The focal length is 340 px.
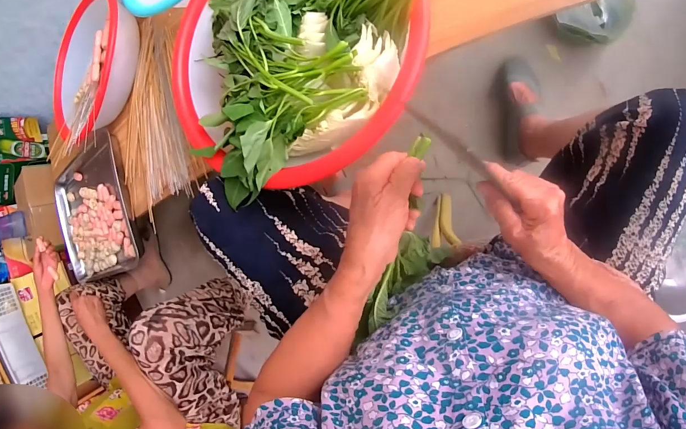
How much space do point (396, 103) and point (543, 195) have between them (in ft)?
0.57

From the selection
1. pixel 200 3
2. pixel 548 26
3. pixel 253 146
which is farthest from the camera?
pixel 548 26

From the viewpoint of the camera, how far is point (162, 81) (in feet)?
2.03

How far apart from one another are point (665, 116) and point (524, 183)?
18.7cm

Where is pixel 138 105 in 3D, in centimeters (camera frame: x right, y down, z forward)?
(-47.3, -22.8, 64.9)

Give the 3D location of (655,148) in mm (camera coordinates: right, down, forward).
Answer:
(321, -62, 241)

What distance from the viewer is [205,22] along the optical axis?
0.45 m

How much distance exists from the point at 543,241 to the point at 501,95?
1.521ft

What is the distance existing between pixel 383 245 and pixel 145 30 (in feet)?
2.41

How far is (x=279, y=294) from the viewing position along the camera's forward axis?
42.4cm

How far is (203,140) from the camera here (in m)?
0.46

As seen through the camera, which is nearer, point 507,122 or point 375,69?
point 375,69

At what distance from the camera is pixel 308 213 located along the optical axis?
1.649ft

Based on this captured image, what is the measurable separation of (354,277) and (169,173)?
52.2cm

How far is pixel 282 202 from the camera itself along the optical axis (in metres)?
0.48

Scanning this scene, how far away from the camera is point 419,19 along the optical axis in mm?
312

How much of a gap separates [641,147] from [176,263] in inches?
50.65

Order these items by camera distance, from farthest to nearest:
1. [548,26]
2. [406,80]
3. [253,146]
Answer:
[548,26] > [253,146] > [406,80]

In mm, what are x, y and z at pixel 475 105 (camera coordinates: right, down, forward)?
(287, -239, 687)

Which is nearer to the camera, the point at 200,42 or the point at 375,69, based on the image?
the point at 375,69

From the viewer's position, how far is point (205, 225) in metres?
0.43

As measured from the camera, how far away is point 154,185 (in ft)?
2.19

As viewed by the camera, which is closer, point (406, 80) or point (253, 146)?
point (406, 80)
